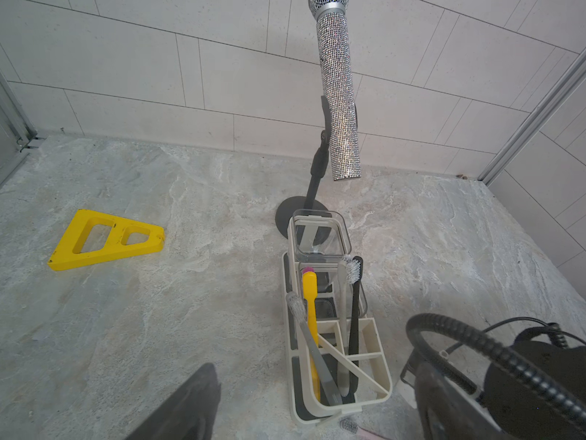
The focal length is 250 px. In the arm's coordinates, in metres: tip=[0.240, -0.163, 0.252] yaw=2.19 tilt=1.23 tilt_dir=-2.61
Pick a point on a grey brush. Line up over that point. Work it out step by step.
Grey brush: pixel (296, 304)
Spot straight below the gripper: (262, 439)
Error right in the image: about 0.010 m
Error up in the image: about 0.092 m
Image right, in the arm's axes = (cos(yaw), sin(yaw)) = (cos(2.19), sin(2.19)) = (-0.580, 0.814)
Image up, in the arm's axes = (-sin(yaw), cos(yaw)) = (-0.814, -0.580)
Move = error right * image right + error up * image up = 0.010 * (-0.580, 0.814) + 0.092 * (-0.814, -0.580) = (-0.081, -0.045) m
New position = tip + move = (0.240, -0.163) + (-0.081, -0.045) = (0.159, -0.208) m
Length of the move = sqrt((-0.081)^2 + (-0.045)^2) = 0.093 m
Lined up to begin with (within 0.02 m)? 0.093 >= 0.02, so no
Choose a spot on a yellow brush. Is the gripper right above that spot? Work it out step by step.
Yellow brush: pixel (308, 275)
Spot straight below the gripper: (262, 439)
Error right in the image: about 0.021 m
Error up in the image: about 0.119 m
Image right, in the arm's axes = (cos(yaw), sin(yaw)) = (cos(2.19), sin(2.19)) = (-0.580, 0.814)
Image up, in the arm's axes = (-sin(yaw), cos(yaw)) = (-0.814, -0.580)
Move = error right * image right + error up * image up = 0.021 * (-0.580, 0.814) + 0.119 * (-0.814, -0.580) = (-0.109, -0.052) m
New position = tip + move = (0.240, -0.163) + (-0.109, -0.052) = (0.131, -0.215) m
Length of the move = sqrt((-0.109)^2 + (-0.052)^2) = 0.121 m
Lined up (within 0.02 m)? 0.121 >= 0.02, so no
